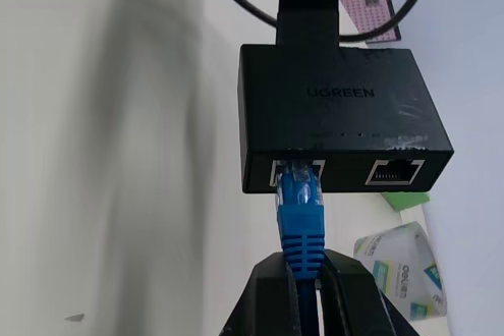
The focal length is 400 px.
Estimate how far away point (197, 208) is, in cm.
21.4
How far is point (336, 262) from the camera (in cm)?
9.1
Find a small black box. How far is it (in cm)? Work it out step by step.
Location: (352, 111)
Edge pixels: (239, 119), (439, 117)
Apparent size = sqrt((439 - 239)^2 + (119 - 117)^2) = 200 px
Actual size ≈ 5.4 cm
Distance = focal length * actual size / apparent size = 400 * 5.4 / 200 = 10.8 cm
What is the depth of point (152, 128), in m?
0.204
